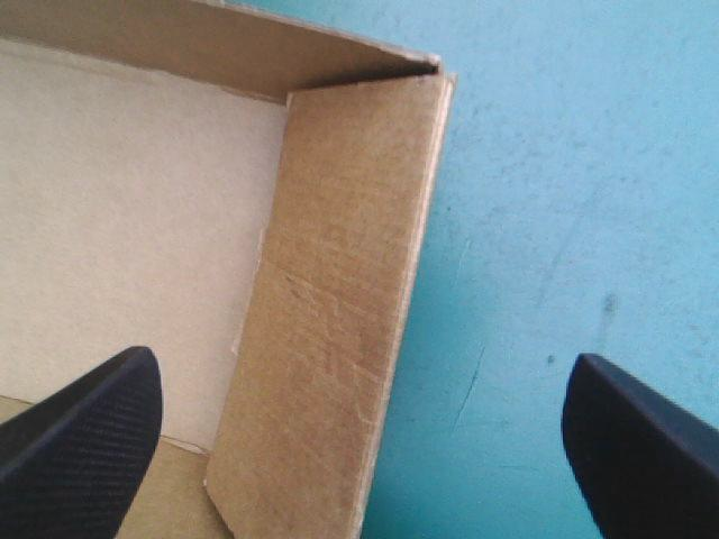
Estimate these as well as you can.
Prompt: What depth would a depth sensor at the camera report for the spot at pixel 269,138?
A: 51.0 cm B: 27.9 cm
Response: B

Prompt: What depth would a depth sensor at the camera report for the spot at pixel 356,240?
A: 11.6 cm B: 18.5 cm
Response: B

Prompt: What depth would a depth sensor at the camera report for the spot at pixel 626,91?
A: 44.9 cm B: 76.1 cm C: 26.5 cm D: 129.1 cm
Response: C

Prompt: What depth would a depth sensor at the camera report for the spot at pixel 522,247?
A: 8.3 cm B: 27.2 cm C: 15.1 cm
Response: B

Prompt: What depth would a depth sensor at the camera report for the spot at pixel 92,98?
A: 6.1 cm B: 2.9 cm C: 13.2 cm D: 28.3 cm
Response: D

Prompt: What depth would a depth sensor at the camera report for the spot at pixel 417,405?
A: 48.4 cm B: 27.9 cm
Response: B

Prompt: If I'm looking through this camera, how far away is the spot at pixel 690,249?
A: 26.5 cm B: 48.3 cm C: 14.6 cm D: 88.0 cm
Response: A

